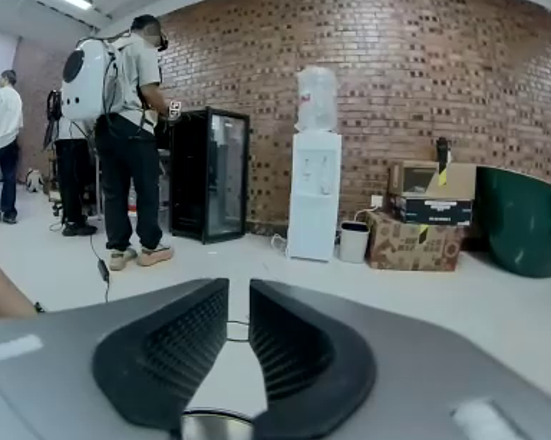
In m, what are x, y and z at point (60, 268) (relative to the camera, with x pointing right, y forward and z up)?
(-1.235, 0.928, -0.362)

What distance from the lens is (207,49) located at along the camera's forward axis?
165.0 cm

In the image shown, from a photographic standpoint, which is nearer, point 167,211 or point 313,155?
point 313,155

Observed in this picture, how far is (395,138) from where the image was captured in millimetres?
1586

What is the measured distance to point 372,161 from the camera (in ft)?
5.480

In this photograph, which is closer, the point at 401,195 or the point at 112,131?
the point at 112,131

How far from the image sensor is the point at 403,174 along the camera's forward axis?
1329 mm

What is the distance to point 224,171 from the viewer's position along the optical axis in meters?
1.696

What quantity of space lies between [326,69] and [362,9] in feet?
3.035

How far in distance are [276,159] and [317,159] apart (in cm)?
56.1

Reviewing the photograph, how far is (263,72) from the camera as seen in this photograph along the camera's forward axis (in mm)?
1636

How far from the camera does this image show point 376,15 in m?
1.309

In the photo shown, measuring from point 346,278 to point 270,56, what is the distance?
73.57 inches

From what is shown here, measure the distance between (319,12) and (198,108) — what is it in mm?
1481

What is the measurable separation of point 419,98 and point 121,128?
7.186 feet

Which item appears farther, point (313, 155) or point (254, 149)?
point (254, 149)

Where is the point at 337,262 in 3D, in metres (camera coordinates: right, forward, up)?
(0.432, 1.525, -0.303)

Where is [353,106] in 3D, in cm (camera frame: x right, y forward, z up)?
(66.6, 158.3, 89.0)

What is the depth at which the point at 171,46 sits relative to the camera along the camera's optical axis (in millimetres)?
1697

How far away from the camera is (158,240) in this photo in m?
1.254

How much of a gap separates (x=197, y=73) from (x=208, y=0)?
904 mm
